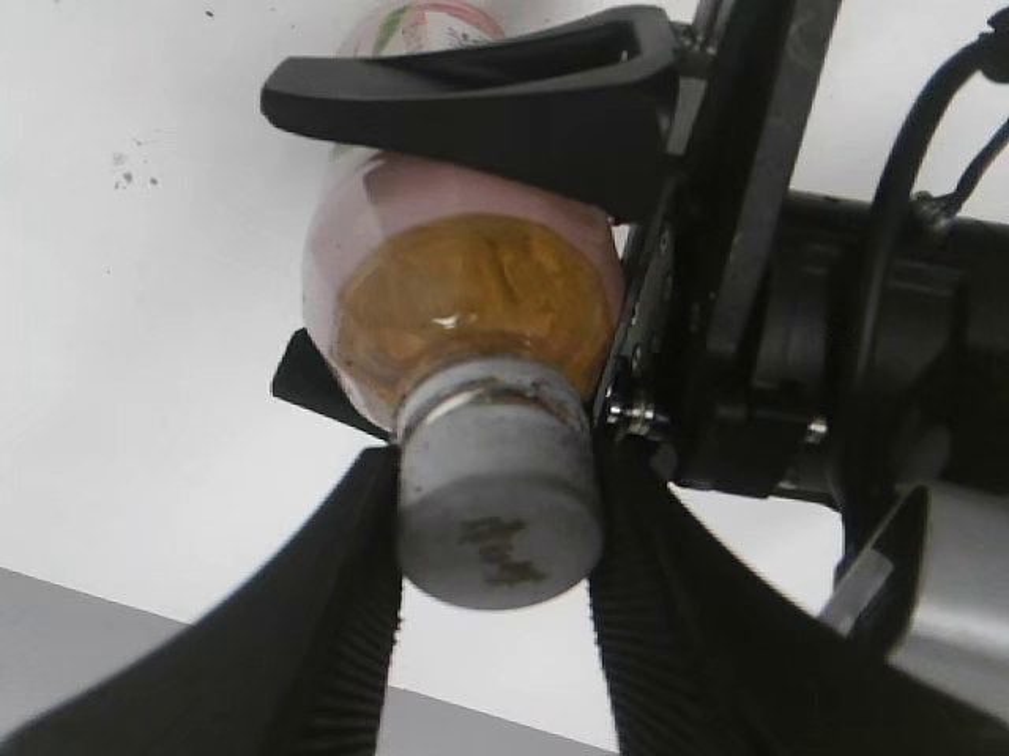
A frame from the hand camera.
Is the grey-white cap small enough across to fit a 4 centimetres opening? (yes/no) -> yes
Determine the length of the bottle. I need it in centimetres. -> 6.9
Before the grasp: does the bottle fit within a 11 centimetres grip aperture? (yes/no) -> yes
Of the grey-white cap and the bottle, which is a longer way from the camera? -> bottle
